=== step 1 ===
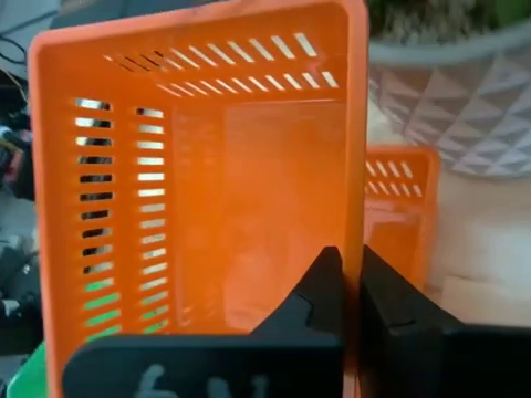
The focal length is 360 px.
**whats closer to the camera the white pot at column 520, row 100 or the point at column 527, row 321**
white pot at column 520, row 100

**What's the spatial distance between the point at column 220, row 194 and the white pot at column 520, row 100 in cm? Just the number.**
13.3

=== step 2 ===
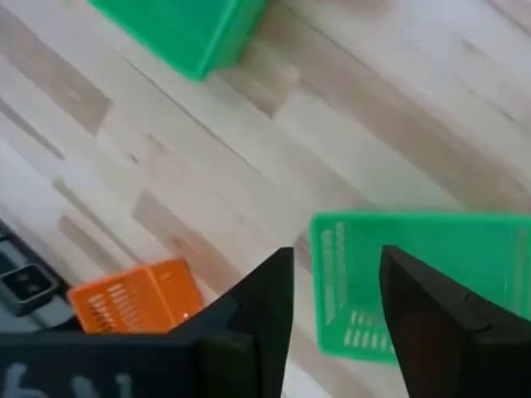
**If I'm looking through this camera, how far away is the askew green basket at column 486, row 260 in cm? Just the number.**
26.1

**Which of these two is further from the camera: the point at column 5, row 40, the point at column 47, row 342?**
point at column 5, row 40

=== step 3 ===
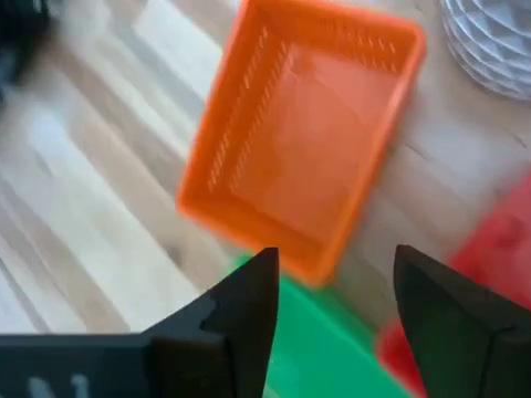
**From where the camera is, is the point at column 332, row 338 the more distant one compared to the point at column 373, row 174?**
Yes.

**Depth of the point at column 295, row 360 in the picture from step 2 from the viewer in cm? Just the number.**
36.3

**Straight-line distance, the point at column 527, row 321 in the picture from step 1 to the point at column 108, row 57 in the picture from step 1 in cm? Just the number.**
23.0

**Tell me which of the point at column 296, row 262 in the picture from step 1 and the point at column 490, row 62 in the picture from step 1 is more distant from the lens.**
point at column 296, row 262 in the picture from step 1

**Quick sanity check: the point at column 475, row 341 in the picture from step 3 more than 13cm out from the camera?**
No.

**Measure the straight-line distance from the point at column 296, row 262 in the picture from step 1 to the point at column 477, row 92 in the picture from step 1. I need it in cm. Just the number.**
10.2

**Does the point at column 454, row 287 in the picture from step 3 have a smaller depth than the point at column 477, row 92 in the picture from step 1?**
Yes.

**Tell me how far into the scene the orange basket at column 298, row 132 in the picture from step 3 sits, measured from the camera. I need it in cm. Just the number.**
29.0

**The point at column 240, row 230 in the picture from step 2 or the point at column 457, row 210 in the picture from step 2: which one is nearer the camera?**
point at column 457, row 210 in the picture from step 2

